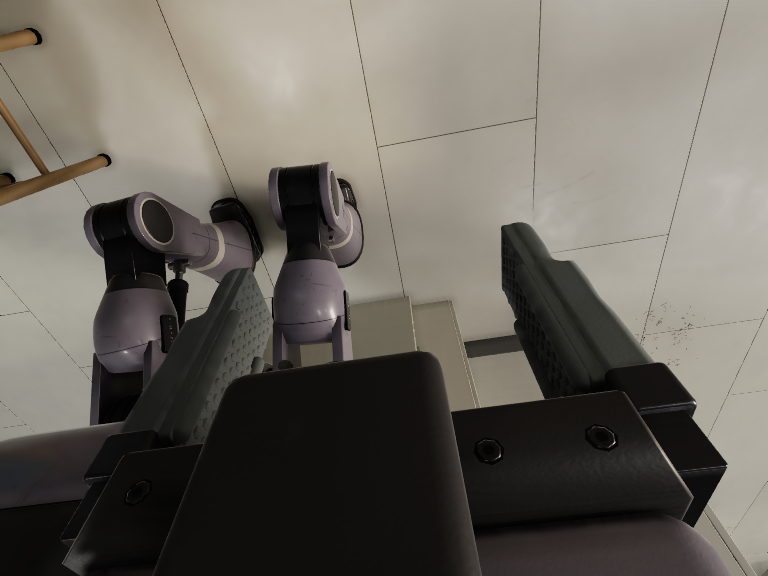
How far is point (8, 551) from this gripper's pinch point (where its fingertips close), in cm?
30.6

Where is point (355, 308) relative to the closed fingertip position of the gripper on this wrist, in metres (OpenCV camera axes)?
(-0.088, 0.070, 1.113)

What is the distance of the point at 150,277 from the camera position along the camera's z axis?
27.20 inches

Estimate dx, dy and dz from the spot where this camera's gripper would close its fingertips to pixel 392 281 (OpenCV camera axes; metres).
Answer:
(0.028, -0.016, 1.095)

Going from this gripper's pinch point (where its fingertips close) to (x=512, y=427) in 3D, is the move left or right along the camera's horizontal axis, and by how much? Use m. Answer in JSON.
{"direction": "right", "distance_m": 0.024}

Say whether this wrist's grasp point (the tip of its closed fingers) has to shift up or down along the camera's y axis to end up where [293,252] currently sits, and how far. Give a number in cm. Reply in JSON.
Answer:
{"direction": "up", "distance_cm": 5.2}

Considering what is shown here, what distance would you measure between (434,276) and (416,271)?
0.060 metres

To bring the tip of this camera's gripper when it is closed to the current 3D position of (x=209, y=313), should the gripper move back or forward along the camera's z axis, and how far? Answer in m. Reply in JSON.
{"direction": "back", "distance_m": 0.028}

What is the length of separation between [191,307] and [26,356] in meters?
0.662

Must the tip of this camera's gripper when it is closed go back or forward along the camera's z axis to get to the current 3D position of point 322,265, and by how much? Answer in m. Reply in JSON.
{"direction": "forward", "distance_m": 0.469}

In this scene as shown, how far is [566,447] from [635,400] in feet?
0.079

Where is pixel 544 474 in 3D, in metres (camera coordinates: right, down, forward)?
(0.024, 0.028, 0.061)

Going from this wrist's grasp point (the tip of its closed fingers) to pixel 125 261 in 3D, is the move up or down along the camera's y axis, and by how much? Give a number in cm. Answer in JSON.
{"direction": "up", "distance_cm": 4.0}

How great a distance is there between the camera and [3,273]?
3.965ft

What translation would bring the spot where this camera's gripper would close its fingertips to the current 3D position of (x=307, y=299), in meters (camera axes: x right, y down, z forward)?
(-0.112, 0.022, 0.439)

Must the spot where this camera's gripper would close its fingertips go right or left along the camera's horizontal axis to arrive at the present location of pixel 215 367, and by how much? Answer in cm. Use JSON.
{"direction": "left", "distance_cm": 4.5}

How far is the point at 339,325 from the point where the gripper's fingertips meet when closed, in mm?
462

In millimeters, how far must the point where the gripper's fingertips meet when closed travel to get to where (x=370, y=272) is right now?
1076

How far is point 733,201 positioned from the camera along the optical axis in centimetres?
112.2

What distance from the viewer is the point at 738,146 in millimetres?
1035
